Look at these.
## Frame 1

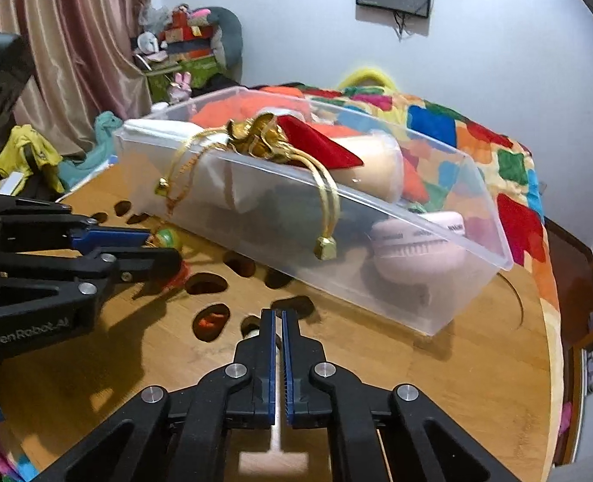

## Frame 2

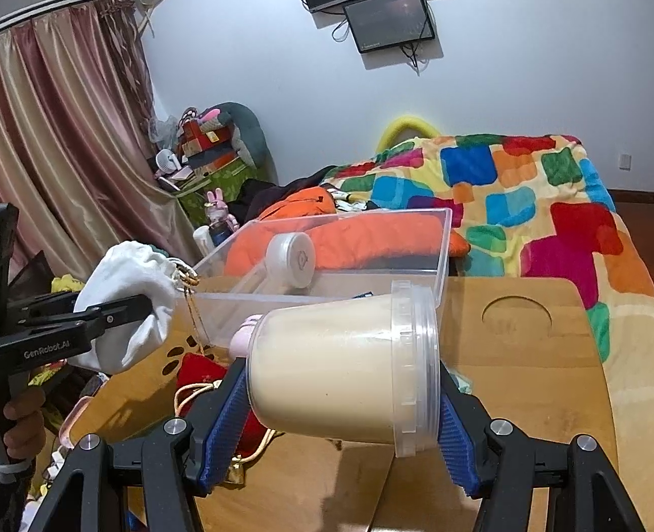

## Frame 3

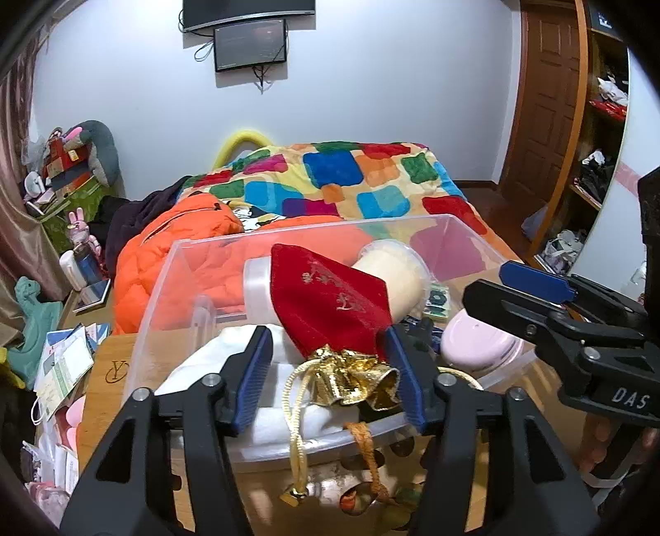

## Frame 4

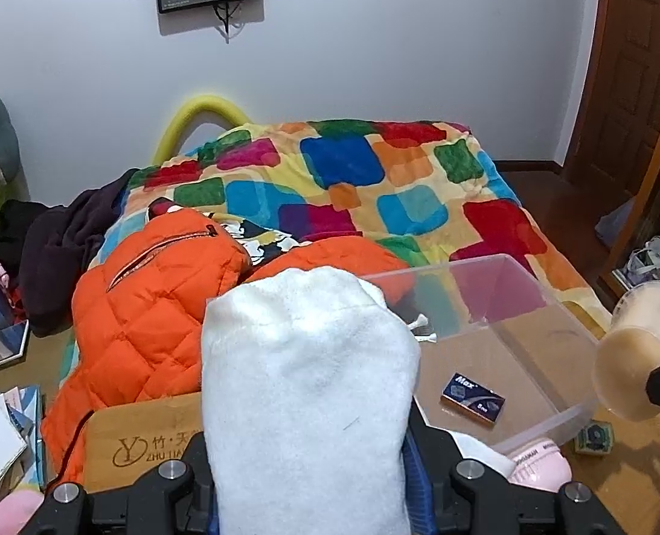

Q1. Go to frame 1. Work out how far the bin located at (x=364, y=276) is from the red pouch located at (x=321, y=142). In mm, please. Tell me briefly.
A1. Approximately 81 mm.

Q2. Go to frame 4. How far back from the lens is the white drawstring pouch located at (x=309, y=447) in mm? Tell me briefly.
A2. The depth is 78 mm.

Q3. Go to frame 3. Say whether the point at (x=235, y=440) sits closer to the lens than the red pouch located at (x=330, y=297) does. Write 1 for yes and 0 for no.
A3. 1

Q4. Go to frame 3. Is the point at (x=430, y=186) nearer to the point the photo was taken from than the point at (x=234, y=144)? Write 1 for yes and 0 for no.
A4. 1

